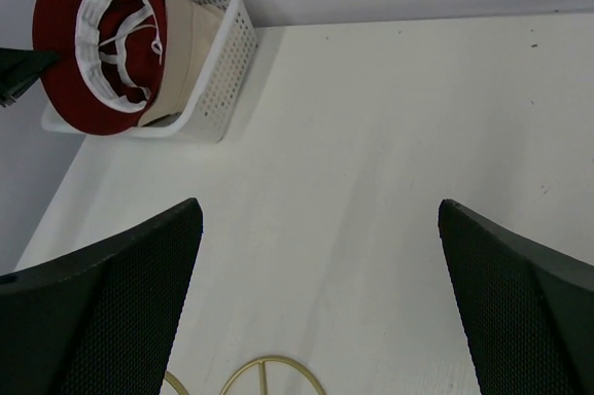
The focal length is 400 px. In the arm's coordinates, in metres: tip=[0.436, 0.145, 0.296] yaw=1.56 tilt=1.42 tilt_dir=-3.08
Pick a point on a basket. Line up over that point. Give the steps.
Basket: pixel (204, 119)
Spot straight below the gripper: (454, 312)
Offset right in the picture ≈ -0.273 m
Offset up in the picture ≈ 0.251 m
Picture right, in the arm's axes = (cos(yaw), sin(yaw)) = (cos(1.56), sin(1.56)) = (0.011, 1.000)
Picture up, in the arm's axes = (-sin(yaw), cos(yaw)) = (-1.000, 0.011)
Move = offset right × picture right + offset up × picture up = -0.273 × (0.011, 1.000) + 0.251 × (-1.000, 0.011) = (-0.254, -0.270) m
Target = tip + move = (0.436, 0.145) + (-0.254, -0.270) = (0.182, -0.125) m
Length of the move = √((-0.254)² + (-0.270)²) = 0.371 m
Lined up to begin with (within 0.02 m)? 0.371 ≥ 0.02, so no
